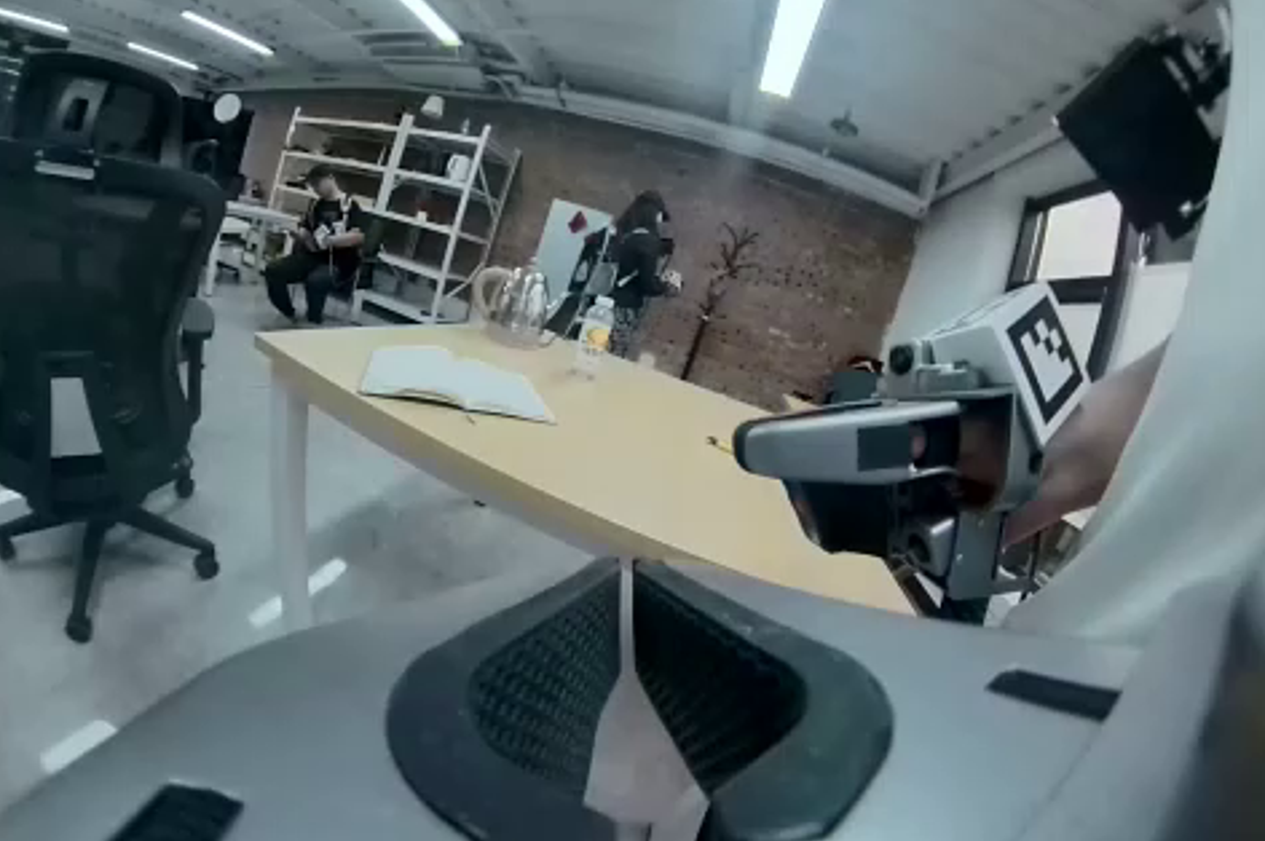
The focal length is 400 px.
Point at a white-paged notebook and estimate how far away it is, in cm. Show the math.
Position in the image: (422, 370)
Edge pixels: (369, 365), (535, 392)
Span in the image = sqrt((535 - 369)**2 + (392 - 365)**2) = 168 px
True span ~ 28.1 cm
Distance from the camera = focal length * true span / span in the image = 400 * 28.1 / 168 = 66.9 cm
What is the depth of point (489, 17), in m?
2.50
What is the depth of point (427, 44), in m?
3.09
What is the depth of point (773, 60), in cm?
188.5
